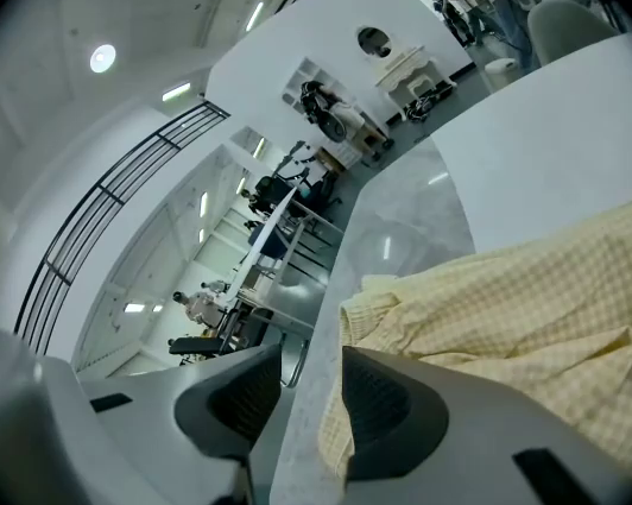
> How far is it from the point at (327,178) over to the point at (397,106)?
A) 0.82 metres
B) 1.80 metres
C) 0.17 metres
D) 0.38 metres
B
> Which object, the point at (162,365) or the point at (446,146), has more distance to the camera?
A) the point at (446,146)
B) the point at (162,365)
B
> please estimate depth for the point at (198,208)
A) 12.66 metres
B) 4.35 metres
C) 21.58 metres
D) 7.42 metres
B
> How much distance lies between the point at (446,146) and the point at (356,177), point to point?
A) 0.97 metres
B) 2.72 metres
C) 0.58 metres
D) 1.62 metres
B
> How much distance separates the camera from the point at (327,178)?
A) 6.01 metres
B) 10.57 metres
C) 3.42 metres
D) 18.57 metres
C
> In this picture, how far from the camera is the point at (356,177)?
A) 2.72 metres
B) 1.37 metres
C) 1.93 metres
A
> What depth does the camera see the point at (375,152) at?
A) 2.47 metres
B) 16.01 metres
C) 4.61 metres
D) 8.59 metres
A
